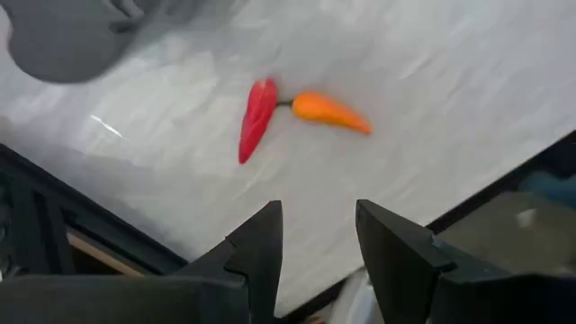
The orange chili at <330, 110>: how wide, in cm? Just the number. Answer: 1.4
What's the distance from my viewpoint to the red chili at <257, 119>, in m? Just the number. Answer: 0.167
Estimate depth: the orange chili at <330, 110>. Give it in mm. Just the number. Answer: 166
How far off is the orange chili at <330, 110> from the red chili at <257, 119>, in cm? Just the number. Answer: 4.2
